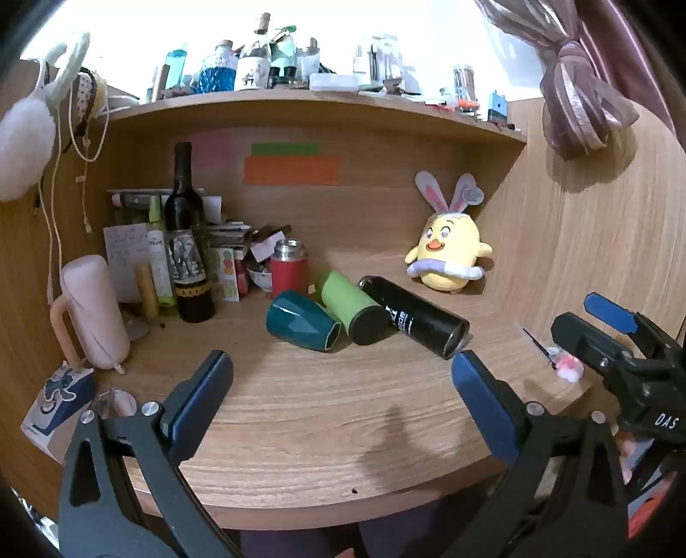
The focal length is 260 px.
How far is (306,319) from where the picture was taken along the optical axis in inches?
13.40

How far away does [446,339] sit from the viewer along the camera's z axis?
0.322 m

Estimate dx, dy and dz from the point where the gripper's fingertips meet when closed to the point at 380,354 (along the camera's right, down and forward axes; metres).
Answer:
(0.053, 0.073, 0.229)

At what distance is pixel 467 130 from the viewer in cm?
38.5

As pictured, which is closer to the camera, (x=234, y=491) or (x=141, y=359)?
(x=234, y=491)

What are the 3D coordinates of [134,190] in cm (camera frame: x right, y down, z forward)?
(-35.5, -14.9, 32.7)

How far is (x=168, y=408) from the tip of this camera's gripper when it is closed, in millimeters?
88

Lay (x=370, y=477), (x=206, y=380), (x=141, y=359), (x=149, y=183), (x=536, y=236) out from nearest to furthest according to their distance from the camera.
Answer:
(x=206, y=380), (x=370, y=477), (x=141, y=359), (x=536, y=236), (x=149, y=183)

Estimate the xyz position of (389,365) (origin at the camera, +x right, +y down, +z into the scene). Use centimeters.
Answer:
(6.2, 11.7, 33.8)

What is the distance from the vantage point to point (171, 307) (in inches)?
15.66

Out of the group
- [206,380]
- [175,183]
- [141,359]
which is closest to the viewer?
[206,380]

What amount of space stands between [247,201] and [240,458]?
1.568ft

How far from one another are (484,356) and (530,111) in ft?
1.504

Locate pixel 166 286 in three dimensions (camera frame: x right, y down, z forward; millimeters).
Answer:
(-303, 15, 379)

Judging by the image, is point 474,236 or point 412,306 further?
point 474,236

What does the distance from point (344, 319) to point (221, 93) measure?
359 millimetres

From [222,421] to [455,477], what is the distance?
0.809 feet

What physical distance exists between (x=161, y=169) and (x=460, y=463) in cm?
69.9

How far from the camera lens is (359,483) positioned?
0.584 feet

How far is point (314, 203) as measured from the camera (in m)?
0.552

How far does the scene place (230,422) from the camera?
8.97 inches

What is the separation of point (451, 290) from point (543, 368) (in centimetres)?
28.0

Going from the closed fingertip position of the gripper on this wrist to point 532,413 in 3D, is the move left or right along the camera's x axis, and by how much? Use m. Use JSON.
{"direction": "right", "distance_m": 0.057}

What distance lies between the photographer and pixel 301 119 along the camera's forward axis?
1.334 ft

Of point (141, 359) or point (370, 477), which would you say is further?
point (141, 359)

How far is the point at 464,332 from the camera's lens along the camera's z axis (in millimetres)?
354

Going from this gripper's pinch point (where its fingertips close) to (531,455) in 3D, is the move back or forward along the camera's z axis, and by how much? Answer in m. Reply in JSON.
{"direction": "back", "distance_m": 0.089}
